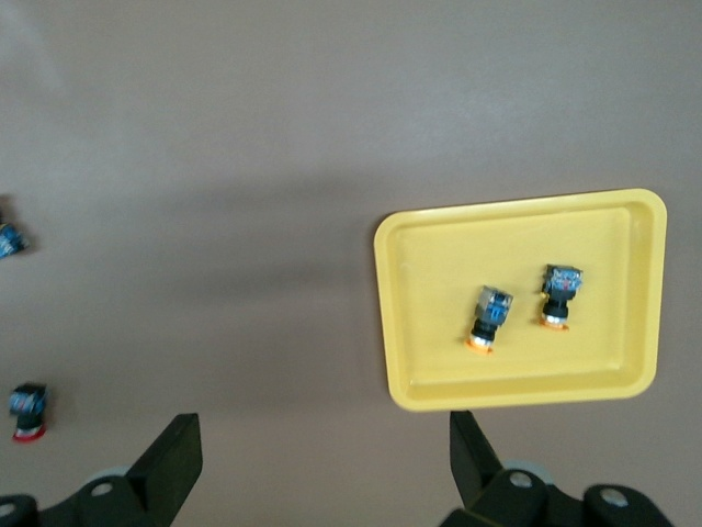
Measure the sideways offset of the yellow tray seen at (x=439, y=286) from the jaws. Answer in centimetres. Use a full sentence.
In the left-right direction, the yellow tray is displaced from the claw by 12.4 centimetres right.
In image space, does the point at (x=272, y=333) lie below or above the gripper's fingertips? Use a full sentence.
In the image, the point at (x=272, y=333) is above the gripper's fingertips.
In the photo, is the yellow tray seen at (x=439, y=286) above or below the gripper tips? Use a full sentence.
The yellow tray seen at (x=439, y=286) appears above the gripper tips in the photo.
